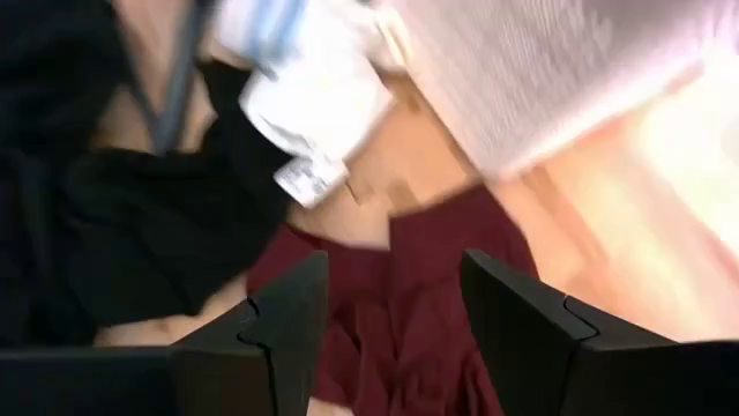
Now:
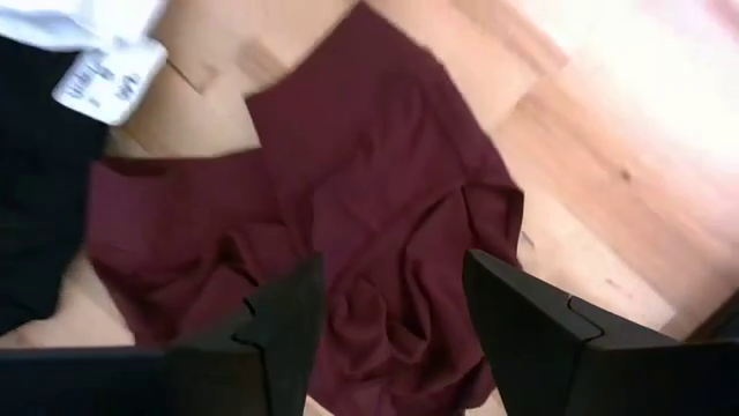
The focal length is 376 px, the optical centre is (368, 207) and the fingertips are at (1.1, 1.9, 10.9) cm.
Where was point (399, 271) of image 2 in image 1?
[461, 371]
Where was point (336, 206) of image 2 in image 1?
[432, 308]
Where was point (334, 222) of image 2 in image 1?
[425, 318]
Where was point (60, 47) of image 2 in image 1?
[290, 151]
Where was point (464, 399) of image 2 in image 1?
out of view
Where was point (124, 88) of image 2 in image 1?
[318, 187]
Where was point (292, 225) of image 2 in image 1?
[392, 311]
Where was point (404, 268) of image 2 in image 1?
[465, 370]
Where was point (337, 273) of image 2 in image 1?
[416, 356]
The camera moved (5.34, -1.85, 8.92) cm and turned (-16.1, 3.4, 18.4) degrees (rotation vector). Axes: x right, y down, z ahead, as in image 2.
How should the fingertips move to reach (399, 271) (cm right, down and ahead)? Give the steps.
Match in image 1: (461, 371)
Lens distortion: small
With the camera's turn undone = (461, 371) rotated by (16.1, -3.4, -18.4) degrees = (460, 226)
Parallax in x = 460 - 399 = 61 px
Pixels from centre = 460 - 368 = 92 px
Depth = (focal length * move right - pixels from centre * move ahead) / parallax = (376 * 5.34 - 92 * 8.92) / 61 = (2007.84 - 820.64) / 61 = 1187.2 / 61 = 19.5 cm
Right of the camera = (x - centre x) * depth / focal length = (399 - 368) * 19.5 / 376 = 1.6 cm
Down from the camera = (y - centre y) * depth / focal length = (271 - 207) * 19.5 / 376 = 3.3 cm
From the fingertips = (right, down, depth) - fingertips = (1.6, 3.3, 19.5) - (1.1, 1.9, 10.9) = (0.5, 1.4, 8.6) cm
Is that point where the fingertips would close? no
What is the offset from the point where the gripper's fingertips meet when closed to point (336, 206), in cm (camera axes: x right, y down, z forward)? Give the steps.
Match in image 1: (432, 308)
Lens distortion: small
With the camera's turn undone = (432, 308) rotated by (16.1, -3.4, -18.4) degrees = (419, 181)
Parallax in x = 419 - 336 = 83 px
Pixels from centre = 419 - 368 = 51 px
Depth = (focal length * move right - pixels from centre * move ahead) / parallax = (376 * 5.34 - 51 * 8.92) / 83 = (2007.84 - 454.92) / 83 = 1552.92 / 83 = 18.7 cm
Right of the camera = (x - centre x) * depth / focal length = (336 - 368) * 18.7 / 376 = -1.6 cm
Down from the camera = (y - centre y) * depth / focal length = (206 - 207) * 18.7 / 376 = 0.0 cm
From the fingertips = (right, down, depth) - fingertips = (-1.6, 0.0, 18.7) - (1.1, 1.9, 10.9) = (-2.7, -1.9, 7.8) cm
Is that point where the fingertips would close? no
